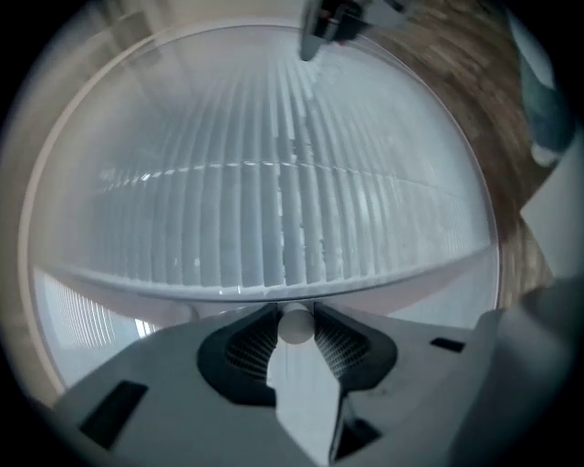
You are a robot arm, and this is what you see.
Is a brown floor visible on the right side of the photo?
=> Yes, it is visible
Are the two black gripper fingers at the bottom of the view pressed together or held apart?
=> Held apart
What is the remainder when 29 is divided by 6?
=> Five
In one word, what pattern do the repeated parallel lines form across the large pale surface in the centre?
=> Stripes
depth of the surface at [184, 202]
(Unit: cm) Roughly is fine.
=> About 14 cm.
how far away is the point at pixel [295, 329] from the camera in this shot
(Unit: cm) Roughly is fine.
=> About 10 cm.
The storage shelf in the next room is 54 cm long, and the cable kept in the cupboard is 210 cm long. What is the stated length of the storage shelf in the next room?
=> The storage shelf is 54 cm long.
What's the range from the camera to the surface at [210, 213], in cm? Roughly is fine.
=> About 14 cm.
